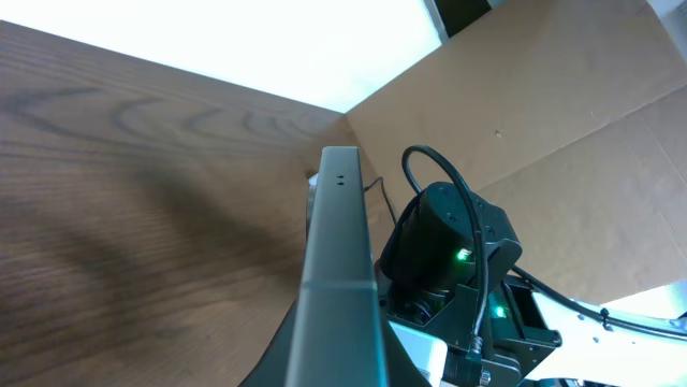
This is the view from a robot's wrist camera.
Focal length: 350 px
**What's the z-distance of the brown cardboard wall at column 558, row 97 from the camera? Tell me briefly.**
The brown cardboard wall at column 558, row 97 sits 903 millimeters from the camera.

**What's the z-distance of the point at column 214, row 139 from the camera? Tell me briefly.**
The point at column 214, row 139 sits 532 millimeters from the camera.

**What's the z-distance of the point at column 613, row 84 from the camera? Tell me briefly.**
The point at column 613, row 84 sits 851 millimeters from the camera.

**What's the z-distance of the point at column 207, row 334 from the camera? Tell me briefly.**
The point at column 207, row 334 sits 365 millimeters from the camera.

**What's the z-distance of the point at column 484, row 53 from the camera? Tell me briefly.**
The point at column 484, row 53 sits 974 millimeters from the camera.

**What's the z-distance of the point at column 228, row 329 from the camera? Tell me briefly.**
The point at column 228, row 329 sits 389 millimeters from the camera.

